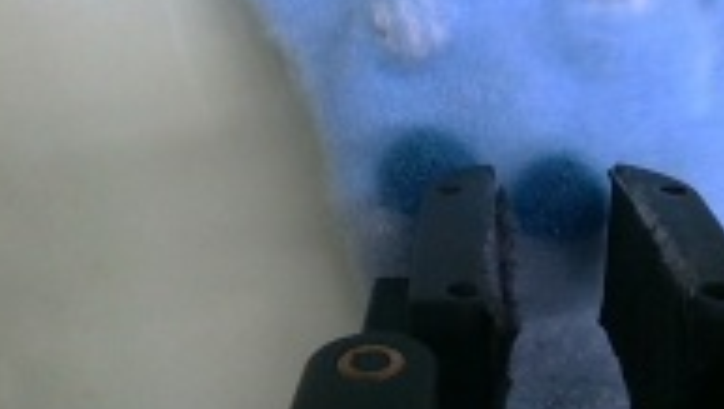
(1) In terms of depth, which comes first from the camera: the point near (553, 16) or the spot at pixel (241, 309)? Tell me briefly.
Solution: I'd say the point near (553, 16).
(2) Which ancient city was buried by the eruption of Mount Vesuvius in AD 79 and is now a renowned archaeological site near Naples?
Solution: The city was Pompeii.
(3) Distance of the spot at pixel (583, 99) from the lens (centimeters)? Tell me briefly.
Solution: It's roughly 9 cm from the lens.
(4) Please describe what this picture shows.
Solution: The picture shows the black jaws of a gripper over a soft, light blue surface bearing round, dark blue fuzzy shapes, with a plain pale area to the left.
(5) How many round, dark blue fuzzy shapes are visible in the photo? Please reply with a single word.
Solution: Two
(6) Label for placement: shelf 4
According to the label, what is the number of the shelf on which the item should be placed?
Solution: The item should be placed on shelf 4.
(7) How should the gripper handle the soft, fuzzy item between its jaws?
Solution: Close gently, without crushing it.
